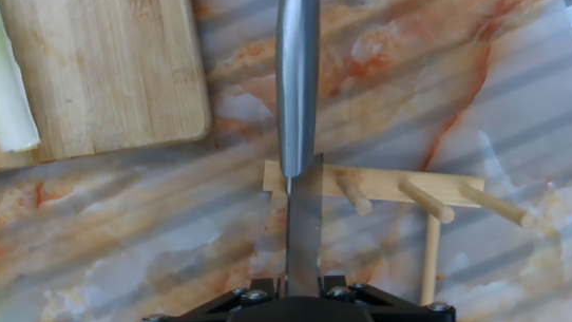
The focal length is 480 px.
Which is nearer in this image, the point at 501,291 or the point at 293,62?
the point at 293,62

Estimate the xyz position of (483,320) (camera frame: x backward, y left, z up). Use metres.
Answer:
(-0.360, -0.151, -0.121)

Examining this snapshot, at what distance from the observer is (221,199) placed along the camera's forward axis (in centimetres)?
35.1

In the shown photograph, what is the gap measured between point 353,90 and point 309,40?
9.9cm

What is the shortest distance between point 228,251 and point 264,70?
13.5 centimetres

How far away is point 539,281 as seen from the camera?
1.173 feet

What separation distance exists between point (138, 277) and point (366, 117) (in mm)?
204

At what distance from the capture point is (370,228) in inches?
13.91

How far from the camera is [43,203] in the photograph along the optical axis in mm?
351

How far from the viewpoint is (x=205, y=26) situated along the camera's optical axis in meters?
0.34

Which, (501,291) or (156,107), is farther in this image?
(501,291)

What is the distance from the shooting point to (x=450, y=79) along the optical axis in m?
0.34

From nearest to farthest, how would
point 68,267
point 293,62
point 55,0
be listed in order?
point 293,62 < point 55,0 < point 68,267

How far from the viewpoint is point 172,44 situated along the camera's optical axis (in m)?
0.33

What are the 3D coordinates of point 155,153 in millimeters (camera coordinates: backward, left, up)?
(-348, 94, 5)

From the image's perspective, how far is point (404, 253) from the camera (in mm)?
355

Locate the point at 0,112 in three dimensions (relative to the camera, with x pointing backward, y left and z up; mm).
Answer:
(-309, 180, 31)

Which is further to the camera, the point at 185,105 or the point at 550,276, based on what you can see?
the point at 550,276

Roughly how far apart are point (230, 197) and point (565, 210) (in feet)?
0.82

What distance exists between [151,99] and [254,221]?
0.369 feet

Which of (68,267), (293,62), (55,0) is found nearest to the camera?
(293,62)

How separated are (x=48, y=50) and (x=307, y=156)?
0.20 meters

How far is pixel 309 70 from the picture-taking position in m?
0.26
